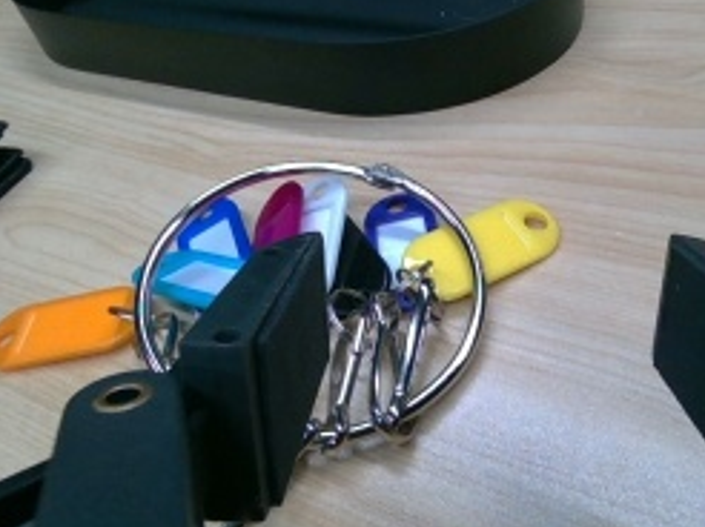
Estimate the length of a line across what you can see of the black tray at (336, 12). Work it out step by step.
Actual span ≈ 24.7 cm
Edge pixels: (24, 14), (580, 14)
Span in the image = 580 - 24 = 556 px
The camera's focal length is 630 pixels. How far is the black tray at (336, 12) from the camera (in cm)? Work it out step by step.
Distance = focal length × actual span / span in the image = 630 × 24.7 / 556 = 28.0 cm
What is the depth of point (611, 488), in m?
0.127
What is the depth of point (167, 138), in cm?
24.2
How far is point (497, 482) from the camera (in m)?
0.131
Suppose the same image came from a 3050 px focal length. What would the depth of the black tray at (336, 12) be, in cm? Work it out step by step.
Distance = focal length × actual span / span in the image = 3050 × 24.7 / 556 = 135.5 cm
